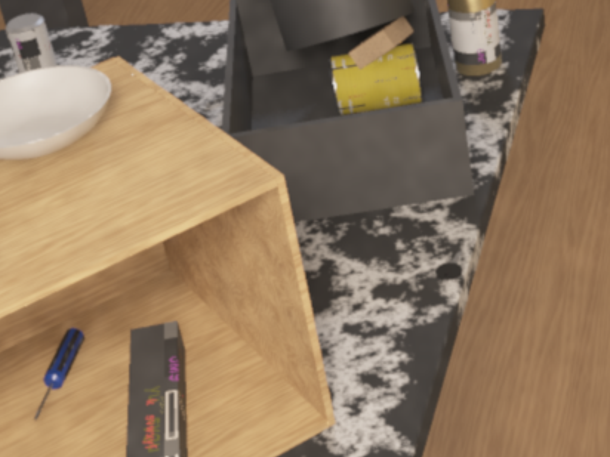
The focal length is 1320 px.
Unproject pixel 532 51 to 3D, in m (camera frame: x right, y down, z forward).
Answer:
(0.296, -0.232, 1.729)

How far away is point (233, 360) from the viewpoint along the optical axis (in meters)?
1.28

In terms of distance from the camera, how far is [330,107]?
1680mm

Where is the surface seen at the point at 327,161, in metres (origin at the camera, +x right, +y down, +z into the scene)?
(0.025, -0.072, 1.437)

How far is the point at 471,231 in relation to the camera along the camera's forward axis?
4.619 feet

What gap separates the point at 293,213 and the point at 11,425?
1.314 ft

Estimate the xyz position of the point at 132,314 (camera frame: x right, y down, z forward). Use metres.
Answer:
(-0.180, 0.090, 1.374)

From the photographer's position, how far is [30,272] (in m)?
0.99

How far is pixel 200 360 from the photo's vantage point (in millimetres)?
1292

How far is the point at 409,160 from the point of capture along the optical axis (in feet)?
4.72

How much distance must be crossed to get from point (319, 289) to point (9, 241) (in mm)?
417

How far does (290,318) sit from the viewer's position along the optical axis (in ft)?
3.80

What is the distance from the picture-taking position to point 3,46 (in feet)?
6.67

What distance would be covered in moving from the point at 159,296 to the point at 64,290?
10.0 cm

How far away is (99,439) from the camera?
1.22m
